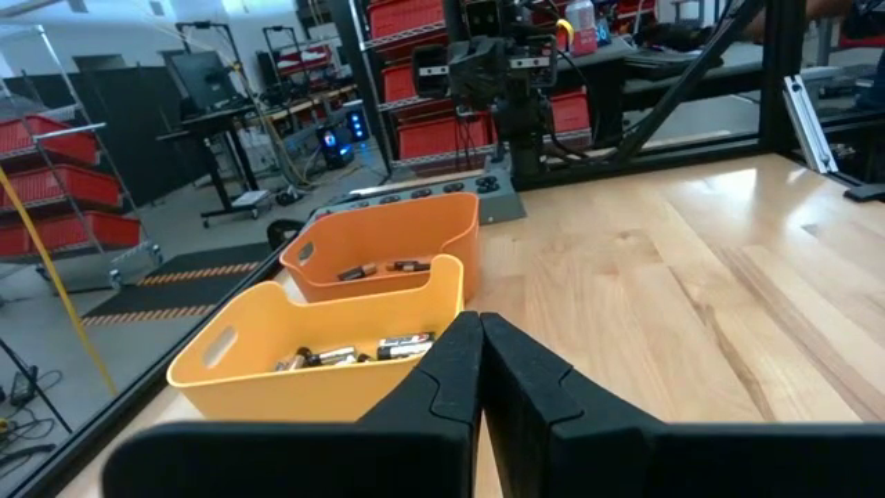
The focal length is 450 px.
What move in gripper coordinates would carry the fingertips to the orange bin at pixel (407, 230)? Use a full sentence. In the gripper's own frame, the offset from the fingertips to the orange bin at pixel (407, 230) is 6.0 cm left, 10.6 cm down and 43.1 cm forward.
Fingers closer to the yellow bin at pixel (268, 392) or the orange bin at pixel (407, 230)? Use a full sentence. Considering the orange bin at pixel (407, 230) and the yellow bin at pixel (268, 392), the one nearest the gripper tips turns out to be the yellow bin.
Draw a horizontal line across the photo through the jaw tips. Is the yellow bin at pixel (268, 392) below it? Yes.
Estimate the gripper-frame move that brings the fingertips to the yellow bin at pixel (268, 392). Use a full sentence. The hand-frame displacement from the fingertips to the yellow bin at pixel (268, 392) is 12.2 cm left, 12.1 cm down and 13.6 cm forward.
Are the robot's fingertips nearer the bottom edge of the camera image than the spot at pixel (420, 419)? No.
